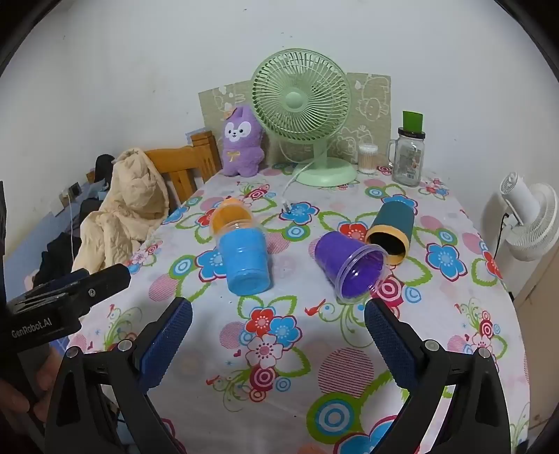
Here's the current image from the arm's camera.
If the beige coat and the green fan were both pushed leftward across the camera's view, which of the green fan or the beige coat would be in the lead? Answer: The beige coat
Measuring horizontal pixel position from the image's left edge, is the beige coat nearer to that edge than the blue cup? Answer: Yes
